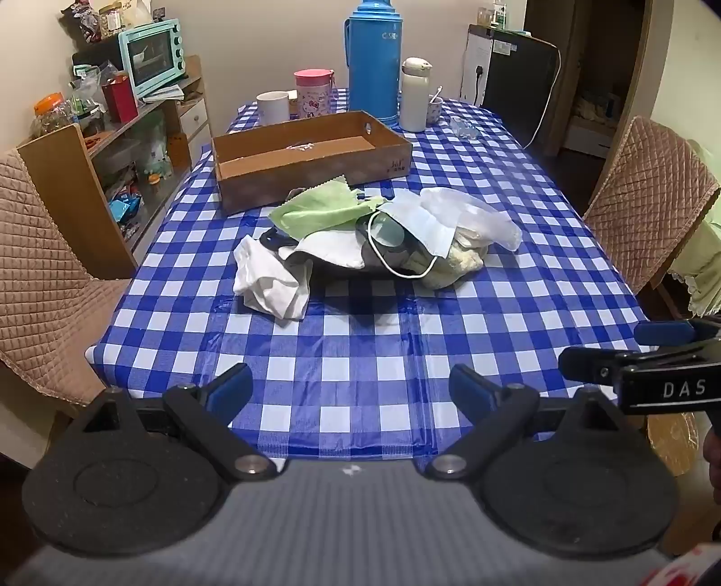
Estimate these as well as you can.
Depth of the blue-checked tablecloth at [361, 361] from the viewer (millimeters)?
about 343 millimeters

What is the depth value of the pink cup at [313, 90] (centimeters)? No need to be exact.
about 71 centimeters

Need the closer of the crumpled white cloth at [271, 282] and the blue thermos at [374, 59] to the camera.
the crumpled white cloth

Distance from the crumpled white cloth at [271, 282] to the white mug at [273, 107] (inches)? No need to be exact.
about 23 inches

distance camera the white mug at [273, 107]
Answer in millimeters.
about 728 millimeters

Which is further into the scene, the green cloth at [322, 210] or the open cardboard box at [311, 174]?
the open cardboard box

